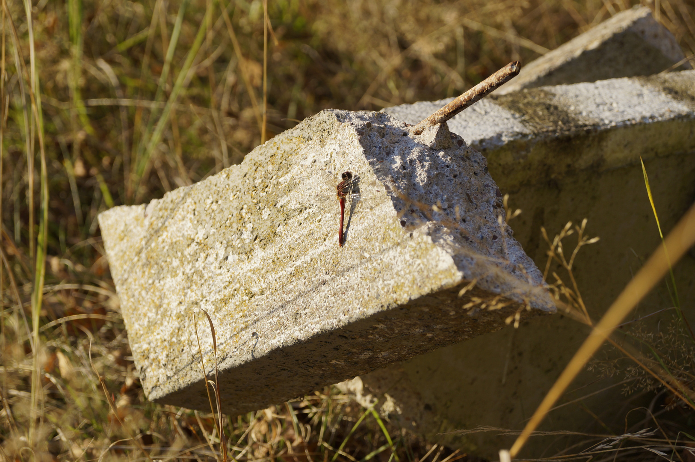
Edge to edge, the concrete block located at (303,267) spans thirteen centimetres.
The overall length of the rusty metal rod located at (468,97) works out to six centimetres.
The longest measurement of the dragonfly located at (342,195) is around four centimetres.
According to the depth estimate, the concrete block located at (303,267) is thirty-one centimetres from the camera.
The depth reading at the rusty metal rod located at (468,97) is twenty-nine centimetres.
